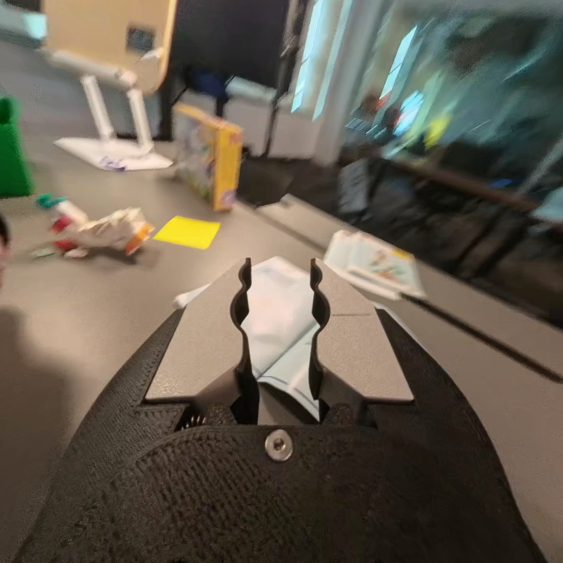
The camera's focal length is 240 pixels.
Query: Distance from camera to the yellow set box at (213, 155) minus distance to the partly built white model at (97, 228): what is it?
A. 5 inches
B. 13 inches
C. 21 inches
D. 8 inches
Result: A.
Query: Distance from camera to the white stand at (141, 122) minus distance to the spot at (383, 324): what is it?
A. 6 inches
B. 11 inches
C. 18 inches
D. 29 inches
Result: C.
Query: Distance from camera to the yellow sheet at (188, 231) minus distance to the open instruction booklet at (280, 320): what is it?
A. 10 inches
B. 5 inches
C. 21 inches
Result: B.
